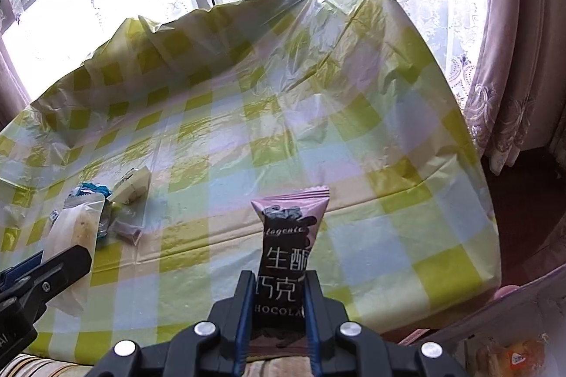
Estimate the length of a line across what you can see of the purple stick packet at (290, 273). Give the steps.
Physical size ≈ 6.6 cm
Endpoints: (290, 193), (290, 337)
Apparent size = 337 - 193 = 144 px
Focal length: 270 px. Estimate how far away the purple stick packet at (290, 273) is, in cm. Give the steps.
Depth = focal length * physical size / apparent size = 270 * 6.6 / 144 = 12.4 cm
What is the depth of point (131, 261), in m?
0.26
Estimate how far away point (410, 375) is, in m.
0.06
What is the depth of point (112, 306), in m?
0.23
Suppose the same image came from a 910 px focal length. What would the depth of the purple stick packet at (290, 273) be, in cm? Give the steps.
Depth = focal length * physical size / apparent size = 910 * 6.6 / 144 = 41.7 cm
